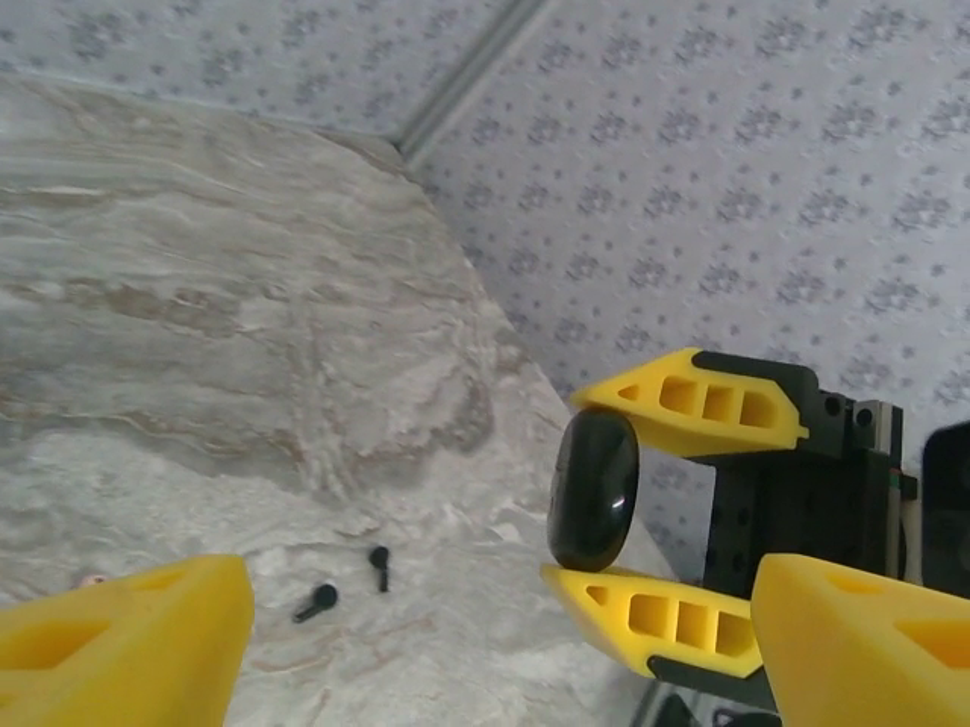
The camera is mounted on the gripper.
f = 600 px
Looking at the black disc at (597, 462), how wide is it? Answer: The physical width of the black disc at (597, 462) comes out to 0.9 inches.
What length does the black disc at (597, 462) have? Answer: The maximum extent of the black disc at (597, 462) is roughly 1.8 inches.
For this image, determine the depth of the black disc at (597, 462). Answer: The camera depth at the black disc at (597, 462) is 6.5 inches.
